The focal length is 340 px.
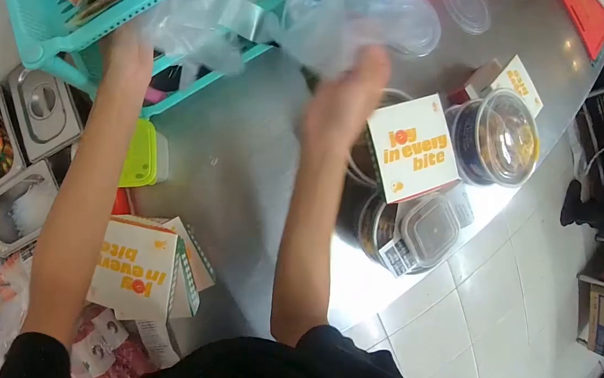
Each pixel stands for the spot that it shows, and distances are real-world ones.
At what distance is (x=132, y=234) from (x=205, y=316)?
29.7cm

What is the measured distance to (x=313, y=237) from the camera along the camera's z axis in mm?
334

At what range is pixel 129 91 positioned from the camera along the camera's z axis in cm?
28.6

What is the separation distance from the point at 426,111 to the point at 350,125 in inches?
5.96

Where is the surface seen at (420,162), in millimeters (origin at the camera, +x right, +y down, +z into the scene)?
(147, -28, 398)

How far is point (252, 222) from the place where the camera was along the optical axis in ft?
1.82

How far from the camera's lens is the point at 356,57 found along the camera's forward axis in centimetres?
31.5

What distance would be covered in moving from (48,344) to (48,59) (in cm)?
24.2

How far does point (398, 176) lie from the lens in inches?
15.60

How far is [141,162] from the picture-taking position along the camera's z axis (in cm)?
42.2

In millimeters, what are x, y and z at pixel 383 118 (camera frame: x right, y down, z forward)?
(102, -81, 396)

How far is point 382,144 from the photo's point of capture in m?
0.39

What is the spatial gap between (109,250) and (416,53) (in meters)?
0.59

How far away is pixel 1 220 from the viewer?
0.41 m

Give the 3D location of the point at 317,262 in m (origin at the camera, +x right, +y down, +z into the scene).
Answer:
(0.019, 0.075, 0.343)

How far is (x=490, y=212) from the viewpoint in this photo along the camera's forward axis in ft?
2.02
